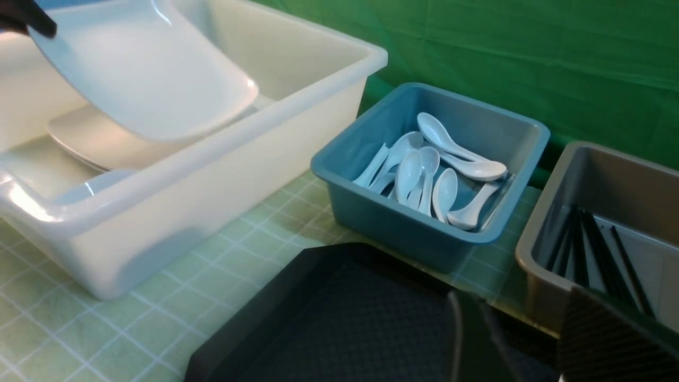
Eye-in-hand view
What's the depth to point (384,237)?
57.7 cm
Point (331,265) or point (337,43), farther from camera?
point (337,43)
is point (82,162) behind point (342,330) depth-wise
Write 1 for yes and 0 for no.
1
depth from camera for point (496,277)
56.9 cm
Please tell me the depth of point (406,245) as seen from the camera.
56.2 cm
